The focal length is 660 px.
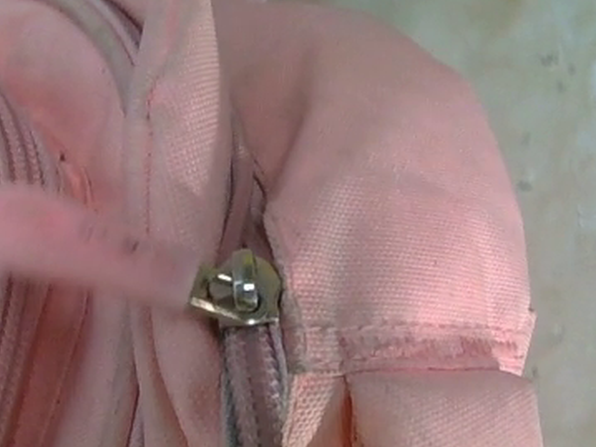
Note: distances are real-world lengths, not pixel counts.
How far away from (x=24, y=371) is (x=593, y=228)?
0.190m

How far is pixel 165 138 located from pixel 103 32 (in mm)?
46

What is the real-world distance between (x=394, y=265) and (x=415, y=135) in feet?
0.100

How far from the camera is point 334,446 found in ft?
0.311

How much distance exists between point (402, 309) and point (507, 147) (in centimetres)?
15.8

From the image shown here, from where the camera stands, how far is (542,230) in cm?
23.3

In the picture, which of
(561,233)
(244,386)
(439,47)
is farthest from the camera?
(439,47)

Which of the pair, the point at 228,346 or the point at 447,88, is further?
the point at 447,88

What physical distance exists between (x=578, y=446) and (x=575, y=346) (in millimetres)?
32

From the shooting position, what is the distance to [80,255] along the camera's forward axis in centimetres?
9.7

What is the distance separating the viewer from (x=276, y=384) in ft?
0.286

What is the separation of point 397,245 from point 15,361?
0.069 meters

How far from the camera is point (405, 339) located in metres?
0.103

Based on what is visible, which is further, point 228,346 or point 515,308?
point 515,308

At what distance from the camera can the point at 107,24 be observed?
138 millimetres

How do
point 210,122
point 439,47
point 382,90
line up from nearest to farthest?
point 210,122 < point 382,90 < point 439,47

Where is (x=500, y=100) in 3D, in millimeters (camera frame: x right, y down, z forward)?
(74, -44, 250)

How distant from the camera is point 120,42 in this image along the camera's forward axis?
0.133 m

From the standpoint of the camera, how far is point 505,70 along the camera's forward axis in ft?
0.827

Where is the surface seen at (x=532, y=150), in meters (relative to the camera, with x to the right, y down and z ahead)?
(0.083, -0.025, 0.241)

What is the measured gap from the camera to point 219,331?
9.2cm

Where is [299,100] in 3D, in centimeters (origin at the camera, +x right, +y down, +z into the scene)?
(0.0, -2.4, 13.2)

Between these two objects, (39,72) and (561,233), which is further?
(561,233)
